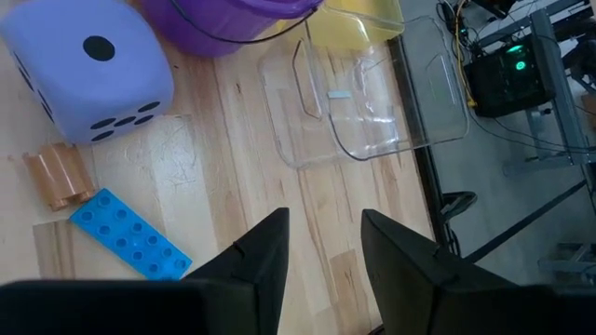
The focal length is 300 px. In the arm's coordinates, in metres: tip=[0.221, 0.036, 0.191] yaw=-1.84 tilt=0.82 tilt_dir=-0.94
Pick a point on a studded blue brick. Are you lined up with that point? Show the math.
Studded blue brick: pixel (130, 232)
Where the gripper would land, going straight down: (183, 235)
Gap right in the image: about -0.044 m
Gap up in the image: about 0.001 m
Image right, in the arm's axes = (cos(yaw), sin(yaw)) = (cos(-1.84), sin(-1.84)) = (-0.266, -0.964)
Image up, in the arm's axes = (-sin(yaw), cos(yaw)) = (0.964, -0.266)
Move = gap right * image right + gap up * image up = -0.044 * (-0.266, -0.964) + 0.001 * (0.964, -0.266) = (0.013, 0.042) m
New position = tip + move = (0.221, 0.036) + (0.013, 0.042) = (0.234, 0.078) m
Distance to move = sqrt(0.013^2 + 0.042^2) = 0.044 m
Lined up (within 0.02 m)? 0.044 >= 0.02, so no
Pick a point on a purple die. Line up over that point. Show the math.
Purple die: pixel (88, 64)
Where the gripper would land, going straight down: (183, 235)
Gap right in the image: about -0.088 m
Gap up in the image: about 0.099 m
Image right, in the arm's axes = (cos(yaw), sin(yaw)) = (cos(-1.84), sin(-1.84)) = (-0.266, -0.964)
Image up, in the arm's axes = (-sin(yaw), cos(yaw)) = (0.964, -0.266)
Move = gap right * image right + gap up * image up = -0.088 * (-0.266, -0.964) + 0.099 * (0.964, -0.266) = (0.119, 0.058) m
New position = tip + move = (0.221, 0.036) + (0.119, 0.058) = (0.340, 0.094) m
Distance to move = sqrt(0.119^2 + 0.058^2) = 0.132 m
Lined up already (within 0.02 m)? 0.132 >= 0.02, so no
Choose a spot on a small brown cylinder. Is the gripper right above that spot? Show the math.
Small brown cylinder: pixel (57, 175)
Where the gripper would land, going straight down: (183, 235)
Gap right in the image: about -0.097 m
Gap up in the image: about 0.038 m
Image right, in the arm's axes = (cos(yaw), sin(yaw)) = (cos(-1.84), sin(-1.84)) = (-0.266, -0.964)
Image up, in the arm's axes = (-sin(yaw), cos(yaw)) = (0.964, -0.266)
Move = gap right * image right + gap up * image up = -0.097 * (-0.266, -0.964) + 0.038 * (0.964, -0.266) = (0.062, 0.083) m
New position = tip + move = (0.221, 0.036) + (0.062, 0.083) = (0.283, 0.119) m
Distance to move = sqrt(0.062^2 + 0.083^2) = 0.104 m
Lined up (within 0.02 m)? 0.104 >= 0.02, so no
